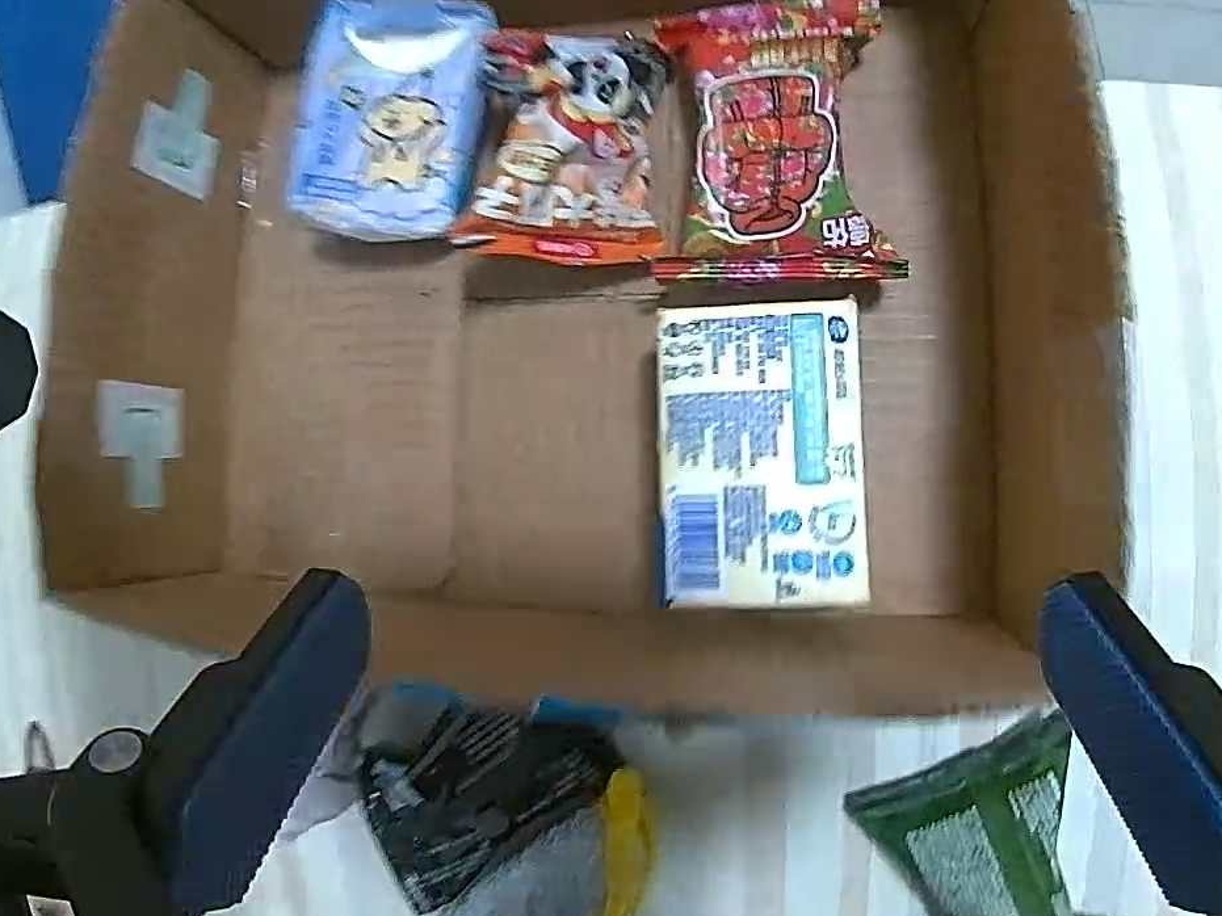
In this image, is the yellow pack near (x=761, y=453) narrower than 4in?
Yes
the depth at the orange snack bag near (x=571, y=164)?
26.7cm
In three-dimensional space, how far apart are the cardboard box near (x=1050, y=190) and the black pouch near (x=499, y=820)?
28.6cm
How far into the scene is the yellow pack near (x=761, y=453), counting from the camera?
23.4cm
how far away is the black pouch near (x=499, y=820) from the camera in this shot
25.9cm
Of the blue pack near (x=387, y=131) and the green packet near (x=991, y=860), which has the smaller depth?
The green packet
